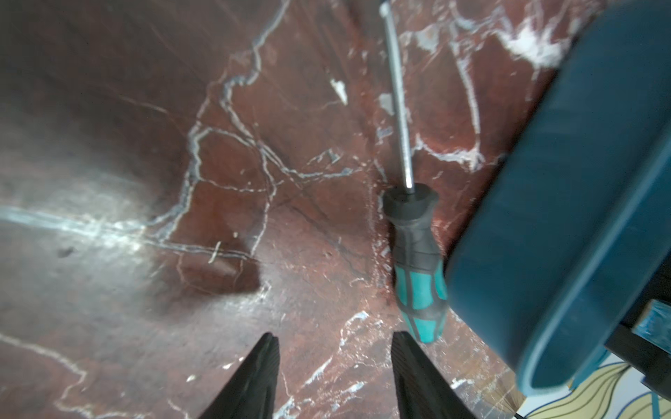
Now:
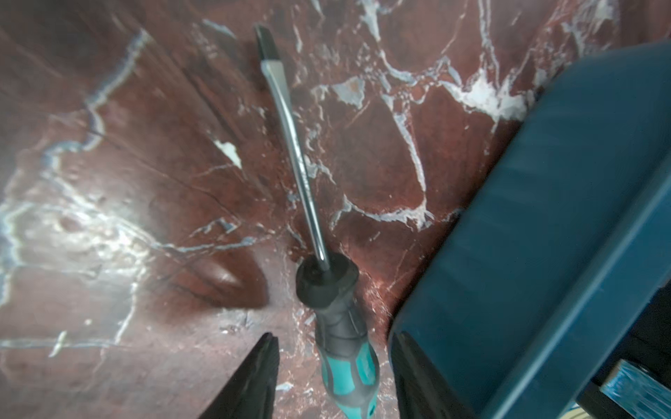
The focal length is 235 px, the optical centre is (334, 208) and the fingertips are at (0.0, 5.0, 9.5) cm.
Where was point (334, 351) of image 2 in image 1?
[418, 265]
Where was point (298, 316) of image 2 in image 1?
[376, 247]
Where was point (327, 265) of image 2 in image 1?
[412, 189]
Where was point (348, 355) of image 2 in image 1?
[429, 269]
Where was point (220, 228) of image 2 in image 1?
[328, 158]
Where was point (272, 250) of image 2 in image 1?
[362, 181]
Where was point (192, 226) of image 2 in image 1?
[310, 155]
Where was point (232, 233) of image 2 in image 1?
[336, 164]
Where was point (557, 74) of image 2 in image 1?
[589, 23]
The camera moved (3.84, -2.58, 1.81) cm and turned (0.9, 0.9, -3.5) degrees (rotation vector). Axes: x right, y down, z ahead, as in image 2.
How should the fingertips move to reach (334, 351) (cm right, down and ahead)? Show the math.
Same point in image 1: (418, 265)
Lens distortion: small
Corrected for the turn = (418, 265) rotated by (-0.9, -0.9, 3.5) degrees = (410, 274)
Shift in y = 274 - 351 = -77 px
Pixels from centre = 274 - 208 = 66 px
Depth = (focal length * move down - pixels from centre * move ahead) / shift = (235 * (-2.58) - 66 * 1.81) / (-77) = (-606.3 - 119.46) / (-77) = -725.76 / (-77) = 9.4 cm
Right of the camera ≈ 0.0 cm
Down from the camera ≈ 5.4 cm
From the fingertips = (right, down, depth) - fingertips = (0.0, 5.4, 9.4) - (0.0, 5.0, 9.5) = (0.0, 0.4, -0.1) cm
Between the fingers? yes
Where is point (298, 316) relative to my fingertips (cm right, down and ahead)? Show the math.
Same point in image 1: (376, 247)
Lens distortion: small
Corrected for the turn = (376, 247) rotated by (-0.9, -0.9, 3.5) degrees = (370, 253)
Shift in x = 370 - 298 = 72 px
Pixels from centre = 370 - 334 = 36 px
Depth = (focal length * move right - pixels from centre * move ahead) / shift = (235 * 3.84 - 36 * 1.81) / 72 = (902.4 - 65.16) / 72 = 837.24 / 72 = 11.6 cm
Right of the camera ≈ -1.8 cm
Down from the camera ≈ 5.0 cm
From the fingertips = (right, down, depth) - fingertips = (-1.8, 5.0, 11.6) - (0.0, 5.0, 9.5) = (-1.8, 0.0, 2.1) cm
Between the fingers? no
